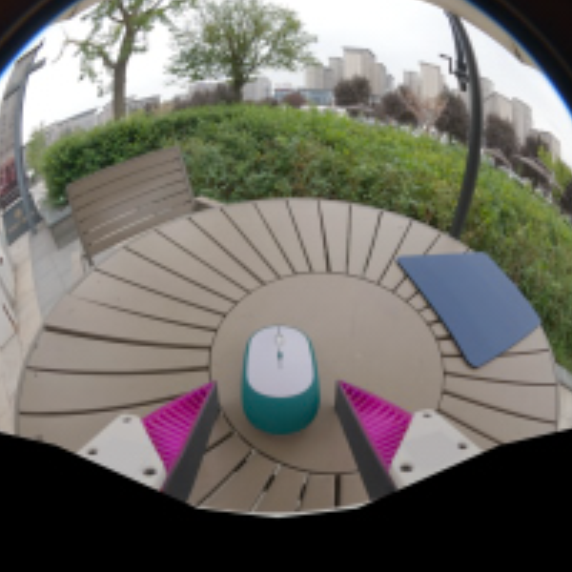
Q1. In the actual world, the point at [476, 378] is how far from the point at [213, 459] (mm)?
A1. 267 mm.

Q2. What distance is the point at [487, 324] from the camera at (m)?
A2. 0.247 m.

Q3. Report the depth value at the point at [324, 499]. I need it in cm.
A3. 12.5 cm.

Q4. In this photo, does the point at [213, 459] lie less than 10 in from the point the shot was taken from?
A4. Yes.

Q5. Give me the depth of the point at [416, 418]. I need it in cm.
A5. 9.4 cm.

